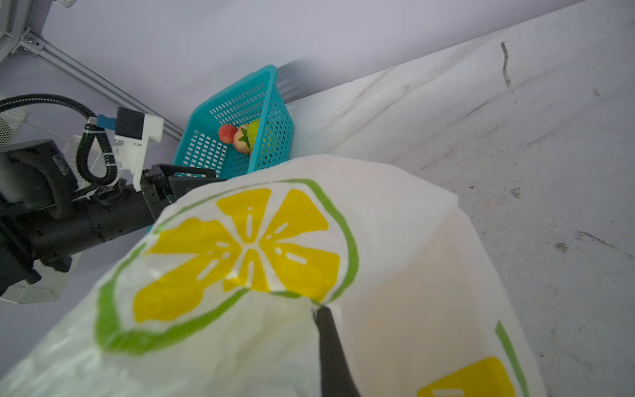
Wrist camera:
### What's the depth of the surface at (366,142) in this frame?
Maybe 346 mm.

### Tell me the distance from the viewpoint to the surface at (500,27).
Maybe 314 mm.

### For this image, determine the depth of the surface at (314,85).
The depth is 476 mm.

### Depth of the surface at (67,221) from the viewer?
I'd say 243 mm.

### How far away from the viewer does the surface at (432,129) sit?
298 mm.

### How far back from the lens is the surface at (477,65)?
296 mm from the camera.

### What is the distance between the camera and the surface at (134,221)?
275 mm from the camera.

